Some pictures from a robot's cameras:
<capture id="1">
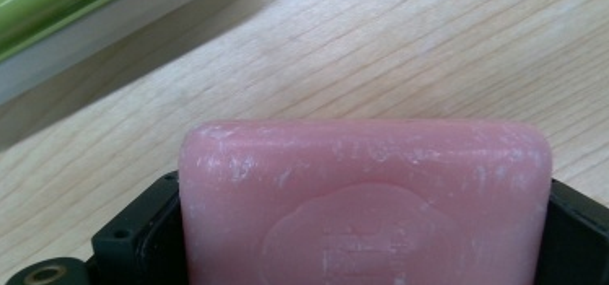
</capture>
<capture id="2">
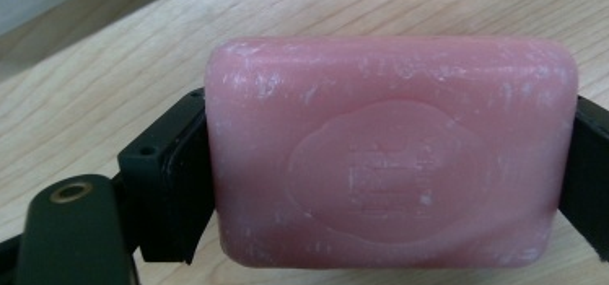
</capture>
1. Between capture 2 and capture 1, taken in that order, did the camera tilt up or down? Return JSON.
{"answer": "up"}
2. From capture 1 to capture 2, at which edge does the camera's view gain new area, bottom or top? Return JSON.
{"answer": "bottom"}
